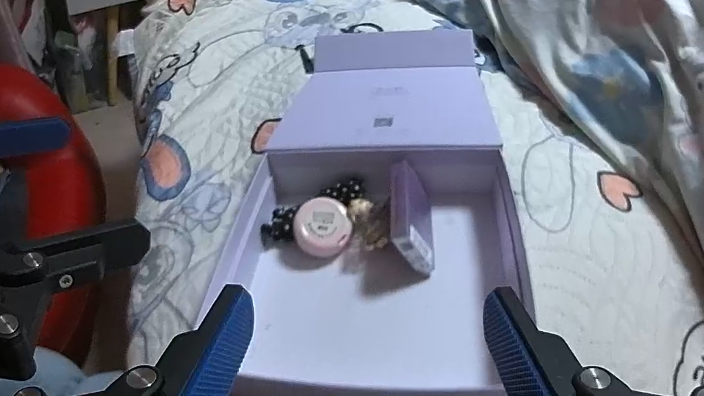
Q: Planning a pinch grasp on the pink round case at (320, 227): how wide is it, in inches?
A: 2.0 inches.
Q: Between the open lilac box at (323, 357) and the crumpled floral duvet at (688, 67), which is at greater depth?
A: The crumpled floral duvet.
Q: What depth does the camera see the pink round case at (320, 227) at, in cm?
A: 35.4 centimetres.
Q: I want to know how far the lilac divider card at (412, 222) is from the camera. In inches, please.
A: 12.8 inches.
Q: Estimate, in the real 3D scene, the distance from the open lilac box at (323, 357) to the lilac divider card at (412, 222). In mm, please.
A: 122 millimetres.
